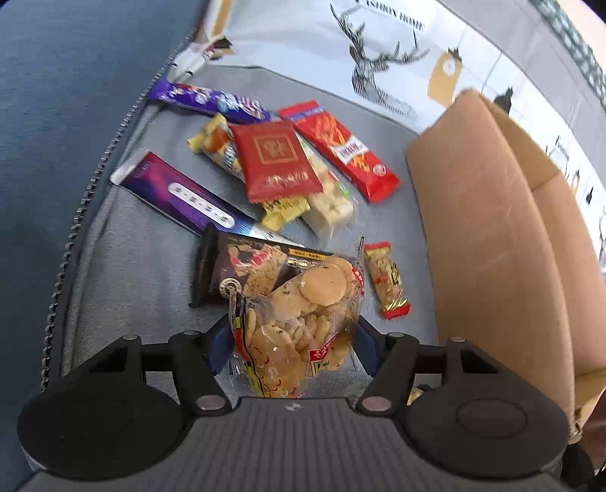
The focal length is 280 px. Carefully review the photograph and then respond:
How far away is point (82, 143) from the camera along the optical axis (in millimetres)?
120

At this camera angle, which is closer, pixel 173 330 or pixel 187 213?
pixel 173 330

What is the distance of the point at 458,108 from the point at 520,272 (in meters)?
0.19

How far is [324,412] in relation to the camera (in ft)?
0.19

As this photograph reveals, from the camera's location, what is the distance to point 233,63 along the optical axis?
0.30m

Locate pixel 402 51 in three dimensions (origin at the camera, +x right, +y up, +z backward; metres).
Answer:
(0.184, 0.349, -0.367)

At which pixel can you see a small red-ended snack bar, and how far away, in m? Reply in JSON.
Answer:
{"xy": [386, 280], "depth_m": 0.227}

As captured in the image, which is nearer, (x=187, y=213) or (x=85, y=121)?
(x=85, y=121)

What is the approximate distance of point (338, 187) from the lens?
0.23 metres

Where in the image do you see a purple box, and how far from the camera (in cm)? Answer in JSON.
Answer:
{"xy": [178, 193], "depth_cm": 18.9}

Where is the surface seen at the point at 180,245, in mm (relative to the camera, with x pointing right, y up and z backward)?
(-82, 5, -189)

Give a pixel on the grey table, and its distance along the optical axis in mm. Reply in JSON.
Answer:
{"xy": [125, 257], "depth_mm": 166}

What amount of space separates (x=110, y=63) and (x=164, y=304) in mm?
164

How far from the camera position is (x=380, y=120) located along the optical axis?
0.34 m

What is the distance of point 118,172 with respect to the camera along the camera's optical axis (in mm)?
182

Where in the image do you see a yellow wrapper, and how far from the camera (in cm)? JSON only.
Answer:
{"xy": [224, 151], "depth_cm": 20.6}

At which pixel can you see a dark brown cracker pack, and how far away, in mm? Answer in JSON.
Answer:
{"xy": [242, 269], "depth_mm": 179}

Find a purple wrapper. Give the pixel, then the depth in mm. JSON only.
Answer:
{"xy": [208, 100], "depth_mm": 226}

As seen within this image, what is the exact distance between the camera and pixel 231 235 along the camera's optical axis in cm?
18.4

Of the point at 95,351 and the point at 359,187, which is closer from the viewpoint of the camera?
the point at 95,351

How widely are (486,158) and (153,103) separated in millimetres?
331

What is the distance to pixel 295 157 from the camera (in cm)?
20.7

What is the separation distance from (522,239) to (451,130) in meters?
0.16
